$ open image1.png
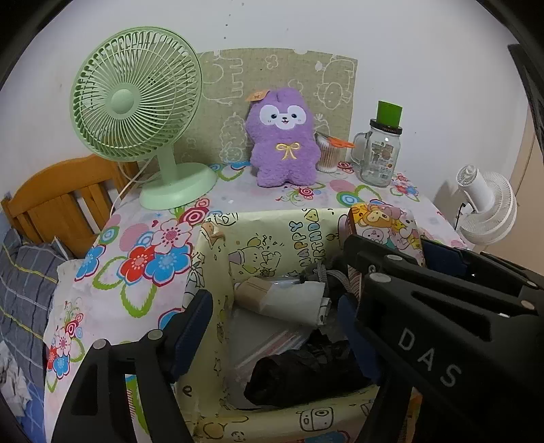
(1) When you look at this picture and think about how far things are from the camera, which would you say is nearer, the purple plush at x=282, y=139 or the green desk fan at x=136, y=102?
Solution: green desk fan
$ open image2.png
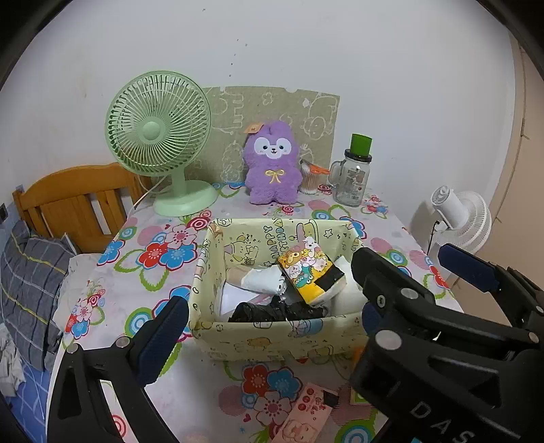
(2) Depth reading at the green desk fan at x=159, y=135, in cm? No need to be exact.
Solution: 30
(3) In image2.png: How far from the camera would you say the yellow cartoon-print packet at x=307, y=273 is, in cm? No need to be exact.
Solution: 22
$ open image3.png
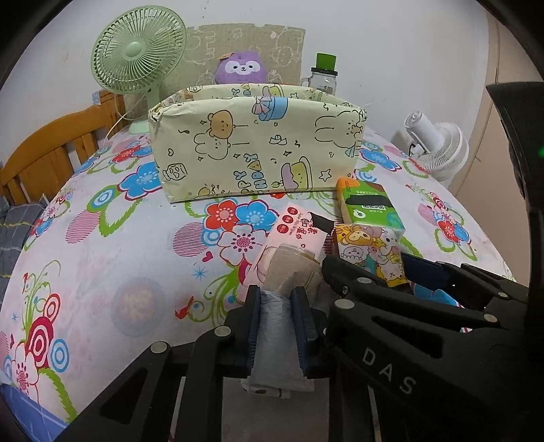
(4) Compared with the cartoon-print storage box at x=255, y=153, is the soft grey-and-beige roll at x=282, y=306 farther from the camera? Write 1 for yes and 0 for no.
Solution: 0
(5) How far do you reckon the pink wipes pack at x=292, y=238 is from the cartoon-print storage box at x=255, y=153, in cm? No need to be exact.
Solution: 8
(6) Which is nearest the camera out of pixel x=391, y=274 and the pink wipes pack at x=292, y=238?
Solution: pixel x=391, y=274
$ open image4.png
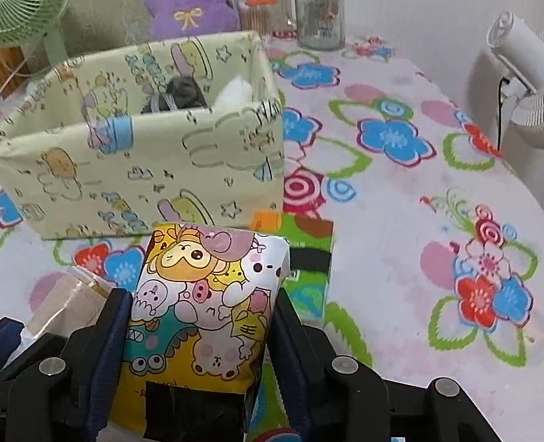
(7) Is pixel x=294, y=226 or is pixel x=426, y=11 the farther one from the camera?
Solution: pixel x=426, y=11
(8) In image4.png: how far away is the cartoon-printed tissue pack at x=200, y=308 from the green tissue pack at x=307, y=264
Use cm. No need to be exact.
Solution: 10
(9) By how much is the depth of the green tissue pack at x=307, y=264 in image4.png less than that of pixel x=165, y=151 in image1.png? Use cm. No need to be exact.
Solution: 13
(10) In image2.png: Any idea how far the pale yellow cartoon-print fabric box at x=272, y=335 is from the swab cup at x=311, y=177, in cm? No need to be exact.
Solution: 46
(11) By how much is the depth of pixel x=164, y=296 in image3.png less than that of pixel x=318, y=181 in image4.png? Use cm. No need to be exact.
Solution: 16
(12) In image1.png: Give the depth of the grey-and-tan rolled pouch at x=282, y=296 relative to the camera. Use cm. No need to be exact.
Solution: 18
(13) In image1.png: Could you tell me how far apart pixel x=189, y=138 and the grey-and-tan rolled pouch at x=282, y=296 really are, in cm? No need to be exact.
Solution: 44
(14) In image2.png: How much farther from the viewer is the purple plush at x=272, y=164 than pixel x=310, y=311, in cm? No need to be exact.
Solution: 25
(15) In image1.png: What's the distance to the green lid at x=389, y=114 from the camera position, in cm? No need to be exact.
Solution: 31
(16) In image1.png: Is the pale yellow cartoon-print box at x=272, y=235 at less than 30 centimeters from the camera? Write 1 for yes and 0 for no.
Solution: 1
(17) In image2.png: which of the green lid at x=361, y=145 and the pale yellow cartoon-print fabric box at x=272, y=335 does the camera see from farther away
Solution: green lid
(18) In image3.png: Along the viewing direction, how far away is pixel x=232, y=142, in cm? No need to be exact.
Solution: 16
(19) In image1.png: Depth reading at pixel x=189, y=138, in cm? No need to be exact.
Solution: 44
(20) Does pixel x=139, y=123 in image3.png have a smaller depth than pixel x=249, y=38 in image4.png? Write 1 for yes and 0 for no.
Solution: 0
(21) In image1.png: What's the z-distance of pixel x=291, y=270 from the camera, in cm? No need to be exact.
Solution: 21
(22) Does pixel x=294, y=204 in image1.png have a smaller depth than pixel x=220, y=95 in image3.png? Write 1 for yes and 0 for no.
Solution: 0
